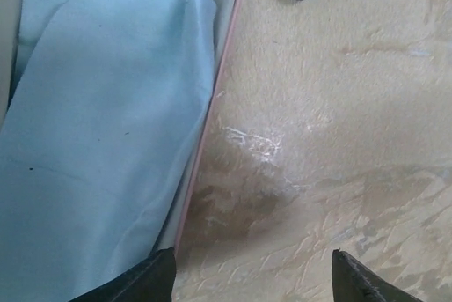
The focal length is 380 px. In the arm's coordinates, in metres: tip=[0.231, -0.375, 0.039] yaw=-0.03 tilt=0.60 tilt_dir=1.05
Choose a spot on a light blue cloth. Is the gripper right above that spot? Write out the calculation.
Light blue cloth: pixel (61, 225)
Where the gripper would land: (237, 231)
Offset right in the picture ≈ -0.068 m
Offset up in the picture ≈ 0.017 m
Picture right, in the arm's axes = (cos(yaw), sin(yaw)) = (cos(-0.03), sin(-0.03)) = (1.000, -0.030)
Picture up, in the arm's axes = (-sin(yaw), cos(yaw)) = (0.030, 1.000)
Move = offset right × picture right + offset up × picture up = -0.068 × (1.000, -0.030) + 0.017 × (0.030, 1.000) = (-0.067, 0.019) m
Goal = tip + move = (0.231, -0.375) + (-0.067, 0.019) = (0.164, -0.356) m
Distance to move = √((-0.067)² + 0.019²) = 0.070 m
Lined up (within 0.02 m)? 0.070 ≥ 0.02, so no
